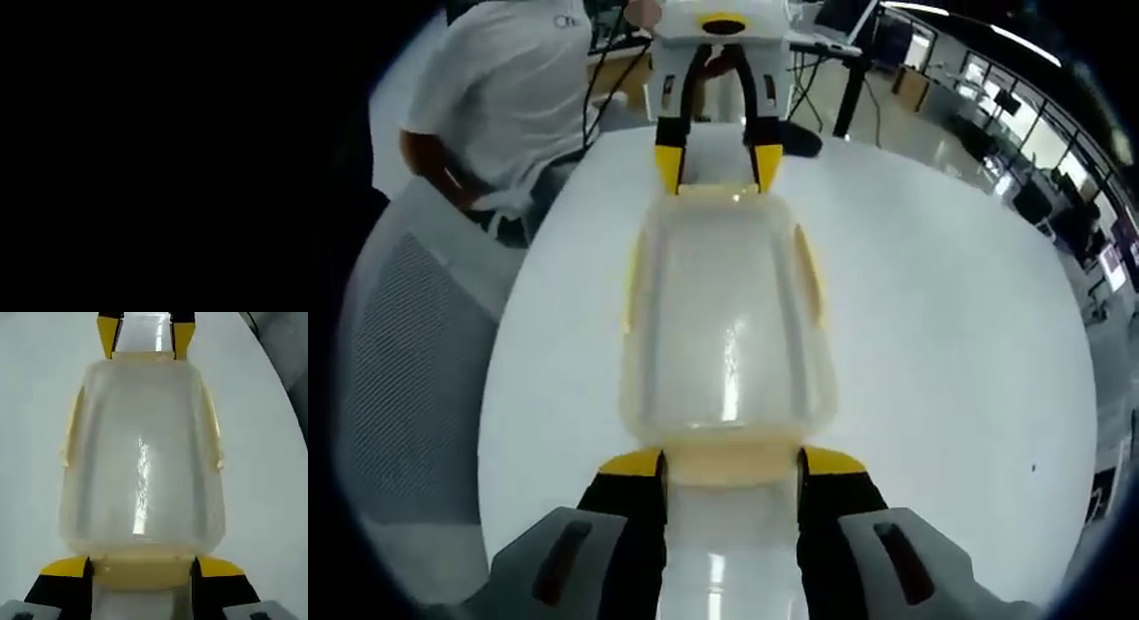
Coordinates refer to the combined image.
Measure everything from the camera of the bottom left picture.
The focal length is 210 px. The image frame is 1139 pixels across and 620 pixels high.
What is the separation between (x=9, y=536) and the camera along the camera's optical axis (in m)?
0.15

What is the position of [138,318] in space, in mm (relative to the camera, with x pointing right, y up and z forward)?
(-29, 285, 326)

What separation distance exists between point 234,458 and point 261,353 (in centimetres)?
24.7

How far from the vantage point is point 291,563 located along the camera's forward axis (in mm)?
153

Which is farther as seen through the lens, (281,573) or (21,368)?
(21,368)

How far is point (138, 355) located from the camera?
183mm

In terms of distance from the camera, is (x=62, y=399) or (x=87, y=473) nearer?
(x=87, y=473)

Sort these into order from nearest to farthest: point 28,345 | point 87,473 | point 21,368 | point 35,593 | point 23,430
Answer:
point 35,593 < point 87,473 < point 23,430 < point 21,368 < point 28,345

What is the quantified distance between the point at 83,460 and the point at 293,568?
217mm

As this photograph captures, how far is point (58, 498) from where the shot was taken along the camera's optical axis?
17.3 cm

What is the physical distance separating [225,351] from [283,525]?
27.1cm

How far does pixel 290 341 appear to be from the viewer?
281 mm

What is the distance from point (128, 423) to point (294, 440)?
20.4 centimetres

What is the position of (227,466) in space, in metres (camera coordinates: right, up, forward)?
(0.072, 0.000, 0.195)

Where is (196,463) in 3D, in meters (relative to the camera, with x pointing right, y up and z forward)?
(0.031, 0.002, 0.152)

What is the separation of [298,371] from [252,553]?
0.31 m

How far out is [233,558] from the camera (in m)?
0.16

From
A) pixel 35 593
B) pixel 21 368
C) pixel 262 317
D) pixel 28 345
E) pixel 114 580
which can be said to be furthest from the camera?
pixel 262 317

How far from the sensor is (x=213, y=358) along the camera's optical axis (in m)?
0.27

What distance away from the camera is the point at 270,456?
203 mm

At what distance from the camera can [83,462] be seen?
14.7 cm

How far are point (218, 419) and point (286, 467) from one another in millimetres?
95

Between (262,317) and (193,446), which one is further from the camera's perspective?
(262,317)
